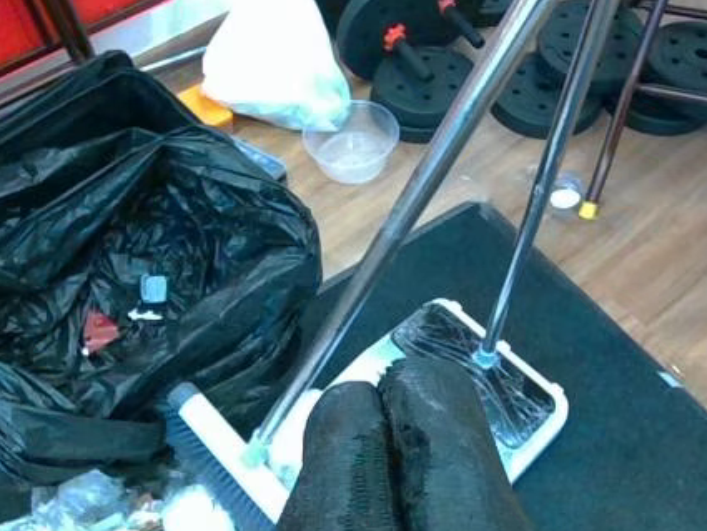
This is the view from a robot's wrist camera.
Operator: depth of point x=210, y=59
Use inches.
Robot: 43.9
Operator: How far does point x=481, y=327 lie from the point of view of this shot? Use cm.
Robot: 87.8
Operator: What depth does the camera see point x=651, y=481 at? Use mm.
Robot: 834
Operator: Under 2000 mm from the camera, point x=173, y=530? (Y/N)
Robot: Y
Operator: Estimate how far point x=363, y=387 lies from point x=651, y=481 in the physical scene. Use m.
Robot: 0.864
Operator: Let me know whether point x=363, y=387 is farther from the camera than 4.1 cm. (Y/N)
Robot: Y
